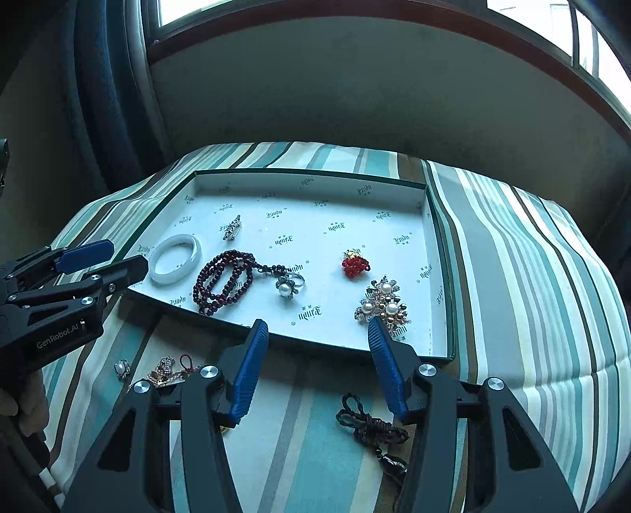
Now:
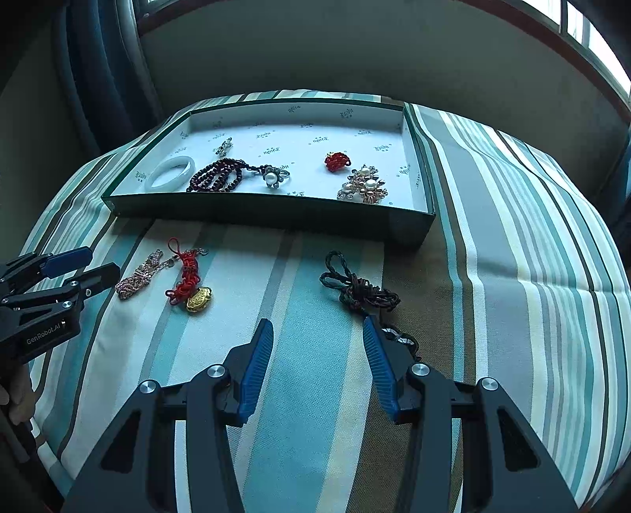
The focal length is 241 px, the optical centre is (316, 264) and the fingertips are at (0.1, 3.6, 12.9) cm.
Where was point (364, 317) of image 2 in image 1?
[375, 450]
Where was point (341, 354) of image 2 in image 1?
[352, 479]
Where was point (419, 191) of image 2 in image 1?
[440, 312]
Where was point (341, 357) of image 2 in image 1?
[352, 481]
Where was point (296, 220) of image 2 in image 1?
[313, 354]
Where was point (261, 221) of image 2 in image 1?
[276, 348]
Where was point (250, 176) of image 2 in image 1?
[261, 277]
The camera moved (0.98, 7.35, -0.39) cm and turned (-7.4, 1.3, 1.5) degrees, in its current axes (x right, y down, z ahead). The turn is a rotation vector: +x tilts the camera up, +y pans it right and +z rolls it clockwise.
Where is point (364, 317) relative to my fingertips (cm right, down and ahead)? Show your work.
Match in image 1: (375, 450)
Lens distortion: too large to triangulate
Depth by eye: about 14.4 cm
Right of the camera = (x - centre x) * depth / focal length = (364 - 316) * 14.4 / 241 = 2.9 cm
Down from the camera = (y - centre y) * depth / focal length = (317 - 264) * 14.4 / 241 = 3.2 cm
Offset = (right, down, depth) - fingertips = (2.9, 3.2, 14.4) - (0.1, 3.6, 12.9) = (2.8, -0.4, 1.5) cm
Between the fingers? no
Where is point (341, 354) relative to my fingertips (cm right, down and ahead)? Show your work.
Match in image 1: (352, 479)
Lens distortion: too large to triangulate
Depth by eye: about 13.2 cm
Right of the camera: about 1.4 cm
Down from the camera: about 5.2 cm
Offset = (right, down, depth) - fingertips = (1.4, 5.2, 13.2) - (0.1, 3.6, 12.9) = (1.3, 1.6, 0.3) cm
Between the fingers? maybe
